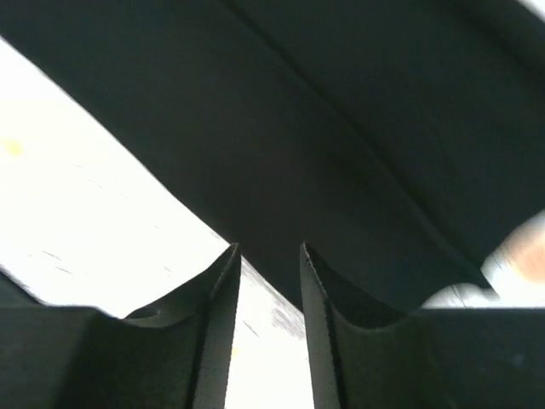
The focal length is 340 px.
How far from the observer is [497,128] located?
0.663ft

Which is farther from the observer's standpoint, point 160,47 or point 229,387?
point 229,387

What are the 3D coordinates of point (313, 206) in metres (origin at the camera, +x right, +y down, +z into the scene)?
(0.029, -0.001, 0.240)

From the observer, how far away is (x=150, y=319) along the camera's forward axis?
0.068 meters

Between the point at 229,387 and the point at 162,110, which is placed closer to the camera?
the point at 162,110

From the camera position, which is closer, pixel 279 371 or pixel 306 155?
pixel 306 155

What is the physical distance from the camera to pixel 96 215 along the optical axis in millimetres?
277

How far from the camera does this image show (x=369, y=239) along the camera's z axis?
9.44 inches

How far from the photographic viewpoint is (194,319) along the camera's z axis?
71 mm

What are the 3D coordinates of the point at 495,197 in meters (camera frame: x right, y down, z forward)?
(0.144, -0.007, 0.215)

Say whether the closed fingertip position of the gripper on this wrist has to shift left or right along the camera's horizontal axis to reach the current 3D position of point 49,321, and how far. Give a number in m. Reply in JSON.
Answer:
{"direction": "left", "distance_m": 0.021}

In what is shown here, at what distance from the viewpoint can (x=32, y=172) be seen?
0.275 metres

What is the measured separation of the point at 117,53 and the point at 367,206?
20.4 cm

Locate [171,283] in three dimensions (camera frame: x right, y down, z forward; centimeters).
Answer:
(-8.7, 6.4, 28.6)

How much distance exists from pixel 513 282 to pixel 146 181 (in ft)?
0.909

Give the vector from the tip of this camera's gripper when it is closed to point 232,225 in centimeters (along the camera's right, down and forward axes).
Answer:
(-2.9, -0.6, 10.7)

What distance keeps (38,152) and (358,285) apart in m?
0.275

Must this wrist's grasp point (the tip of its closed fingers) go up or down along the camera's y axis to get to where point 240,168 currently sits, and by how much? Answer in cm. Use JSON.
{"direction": "up", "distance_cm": 4.8}

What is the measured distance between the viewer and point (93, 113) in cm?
24.8

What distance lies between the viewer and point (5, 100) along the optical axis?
10.15 inches

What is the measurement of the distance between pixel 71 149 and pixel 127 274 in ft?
0.371

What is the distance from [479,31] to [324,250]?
0.166 metres

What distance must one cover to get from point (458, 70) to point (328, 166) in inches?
3.77

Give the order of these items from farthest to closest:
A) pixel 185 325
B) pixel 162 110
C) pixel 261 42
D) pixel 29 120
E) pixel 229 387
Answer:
pixel 229 387 → pixel 29 120 → pixel 162 110 → pixel 261 42 → pixel 185 325

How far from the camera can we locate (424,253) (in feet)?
0.774

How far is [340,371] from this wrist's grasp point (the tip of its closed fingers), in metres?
0.086

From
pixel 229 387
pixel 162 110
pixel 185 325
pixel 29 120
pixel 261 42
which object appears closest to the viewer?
pixel 185 325
